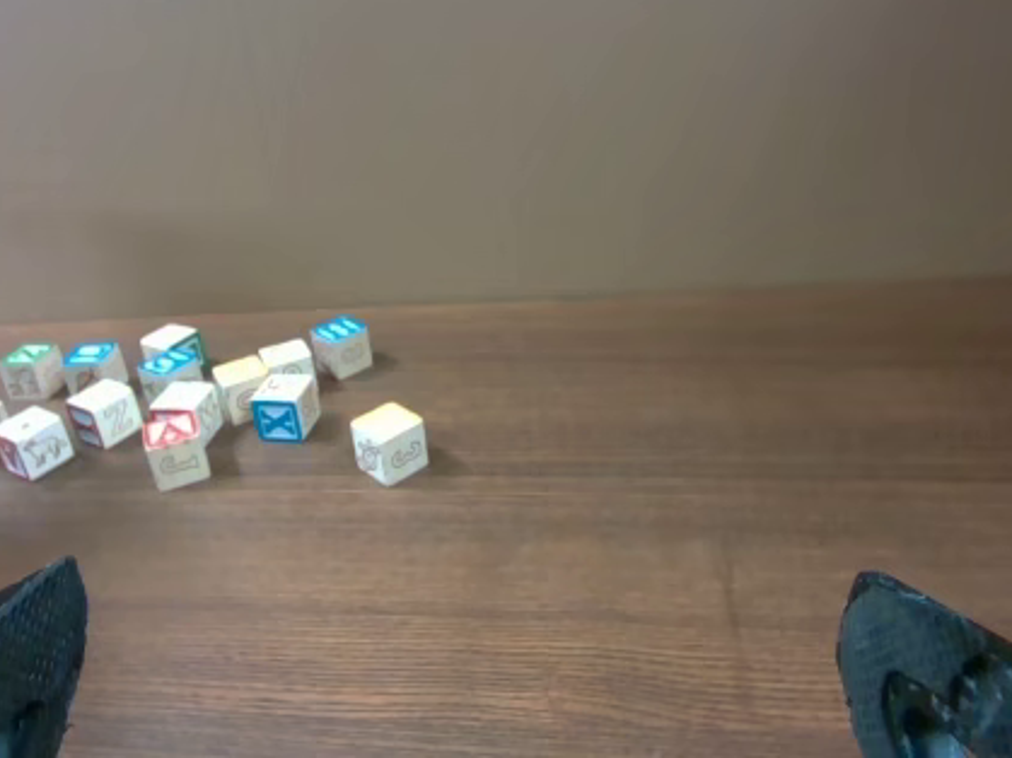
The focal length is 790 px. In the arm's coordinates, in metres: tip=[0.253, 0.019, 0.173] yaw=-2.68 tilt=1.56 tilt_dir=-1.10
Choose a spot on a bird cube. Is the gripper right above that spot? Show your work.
Bird cube: at (32, 445)
Where the gripper would land: below the image
Error right in the image ≈ -0.269 m
Error up in the image ≈ 0.305 m
Image right, in the arm's axes = (cos(yaw), sin(yaw)) = (cos(-2.68), sin(-2.68)) = (-0.895, -0.445)
Image up, in the arm's axes = (-sin(yaw), cos(yaw)) = (0.445, -0.895)
Move = error right · image right + error up · image up = -0.269 · (-0.895, -0.445) + 0.305 · (0.445, -0.895) = (0.376, -0.153) m
New position = tip + move = (0.253, 0.019) + (0.376, -0.153) = (0.629, -0.134) m
Length of the move = √(0.376² + (-0.153)²) = 0.406 m
Lined up (within 0.02 m)? 0.406 ≥ 0.02, so no
